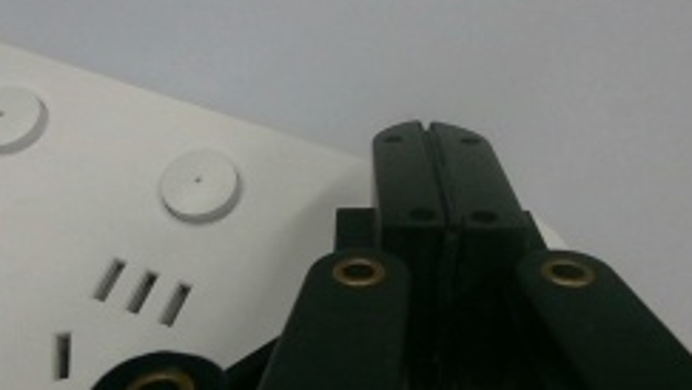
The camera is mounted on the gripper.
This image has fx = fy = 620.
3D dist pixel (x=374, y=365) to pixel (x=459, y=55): 13.1 centimetres.
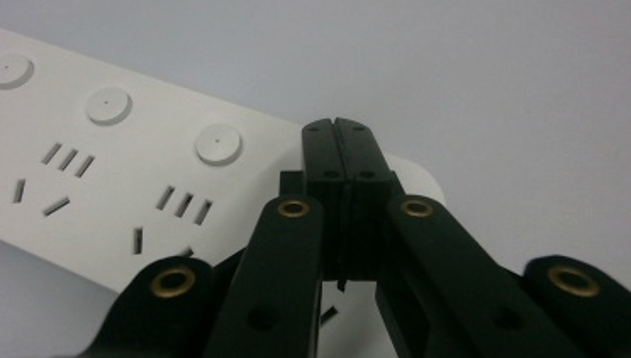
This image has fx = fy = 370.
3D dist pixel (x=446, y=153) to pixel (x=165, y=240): 11.3 centimetres.
